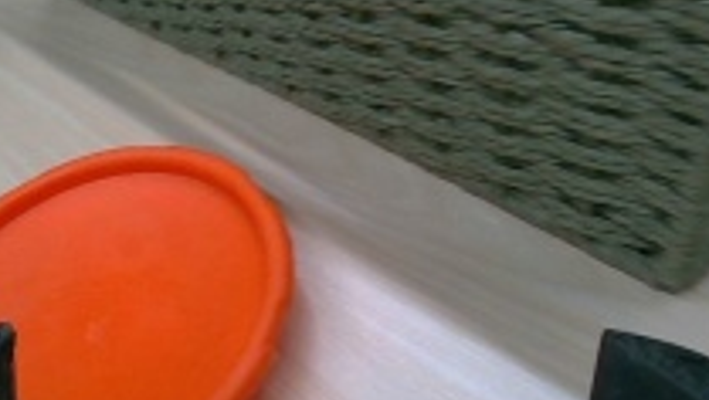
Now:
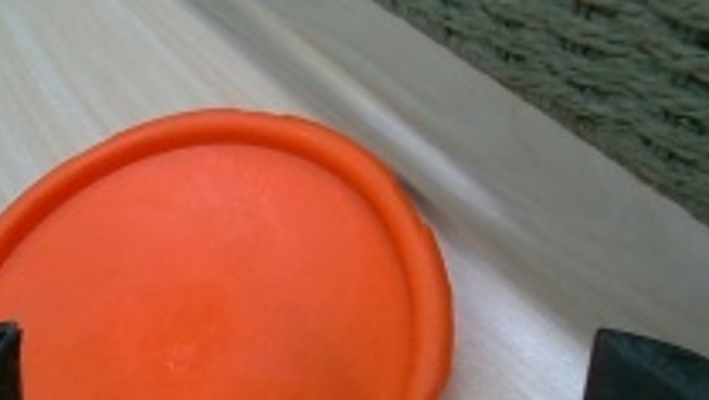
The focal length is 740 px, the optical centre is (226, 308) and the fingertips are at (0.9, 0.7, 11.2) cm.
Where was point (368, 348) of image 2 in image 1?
[235, 293]
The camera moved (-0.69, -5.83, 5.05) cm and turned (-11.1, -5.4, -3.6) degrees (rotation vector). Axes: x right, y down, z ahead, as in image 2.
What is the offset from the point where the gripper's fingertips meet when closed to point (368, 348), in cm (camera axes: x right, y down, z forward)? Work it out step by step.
In image 1: (235, 293)
Lens distortion: small
With the camera's turn undone = (235, 293) rotated by (11.1, 5.4, 3.6) degrees = (312, 150)
Parallax in y = 150 - 348 = -198 px
Pixels from centre = 150 - 308 = -158 px
Depth = (focal length * move down - pixels from centre * move ahead) / parallax = (740 * (-5.83) - (-158) * 5.05) / (-198) = (-4314.2 - (-797.9)) / (-198) = -3516.3 / (-198) = 17.8 cm
Right of the camera = (x - centre x) * depth / focal length = (368 - 226) * 17.8 / 740 = 3.4 cm
Down from the camera = (y - centre y) * depth / focal length = (348 - 308) * 17.8 / 740 = 1.0 cm
Offset = (right, down, depth) - fingertips = (3.4, 1.0, 17.8) - (0.9, 0.7, 11.2) = (2.5, 0.3, 6.6) cm
Between the fingers? no
